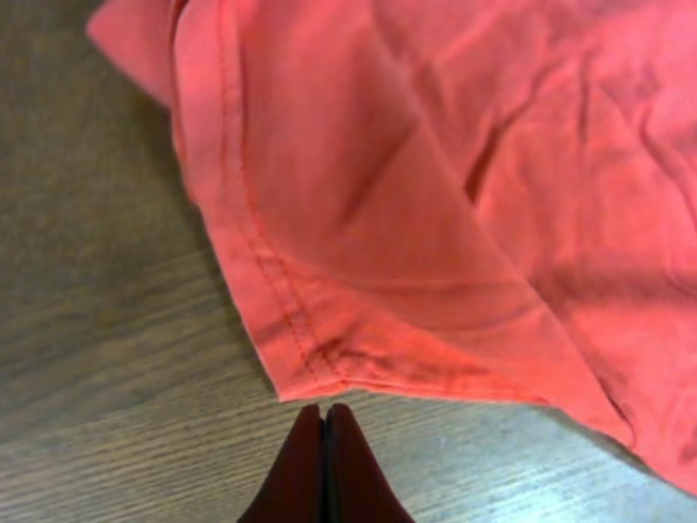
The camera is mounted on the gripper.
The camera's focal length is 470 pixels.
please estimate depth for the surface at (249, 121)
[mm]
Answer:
127mm
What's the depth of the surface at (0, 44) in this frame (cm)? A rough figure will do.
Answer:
14cm
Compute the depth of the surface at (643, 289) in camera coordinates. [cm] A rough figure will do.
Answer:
18cm
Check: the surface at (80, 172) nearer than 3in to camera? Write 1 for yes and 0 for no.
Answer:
0
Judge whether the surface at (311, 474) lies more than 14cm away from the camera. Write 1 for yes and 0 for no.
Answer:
0
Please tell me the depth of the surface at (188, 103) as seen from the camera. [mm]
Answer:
124mm
